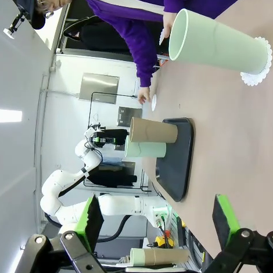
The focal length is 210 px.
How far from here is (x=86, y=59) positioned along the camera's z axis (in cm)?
450.6

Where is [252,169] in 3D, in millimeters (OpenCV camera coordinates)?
(198, 57, 321)

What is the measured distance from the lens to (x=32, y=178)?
3.86 m

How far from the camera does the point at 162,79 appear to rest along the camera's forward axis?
1005 millimetres

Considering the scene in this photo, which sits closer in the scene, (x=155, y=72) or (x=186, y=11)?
(x=186, y=11)

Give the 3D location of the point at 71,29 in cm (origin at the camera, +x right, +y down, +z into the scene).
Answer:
(-84.9, -135.1, 235.8)

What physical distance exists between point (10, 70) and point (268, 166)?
3.30 m

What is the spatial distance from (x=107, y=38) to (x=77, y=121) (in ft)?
8.17

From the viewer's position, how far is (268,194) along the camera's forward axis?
27.2 cm

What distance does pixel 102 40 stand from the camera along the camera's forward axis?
7.595 ft

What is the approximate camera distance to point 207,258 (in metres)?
0.59

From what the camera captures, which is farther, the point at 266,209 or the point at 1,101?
the point at 1,101

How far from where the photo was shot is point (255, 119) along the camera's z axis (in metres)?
0.32

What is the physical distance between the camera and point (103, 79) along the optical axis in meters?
4.53

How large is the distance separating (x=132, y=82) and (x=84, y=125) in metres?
1.41

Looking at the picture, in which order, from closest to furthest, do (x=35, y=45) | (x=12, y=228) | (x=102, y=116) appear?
(x=12, y=228) → (x=35, y=45) → (x=102, y=116)

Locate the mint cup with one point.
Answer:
(218, 46)

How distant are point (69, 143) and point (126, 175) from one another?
4.628 feet
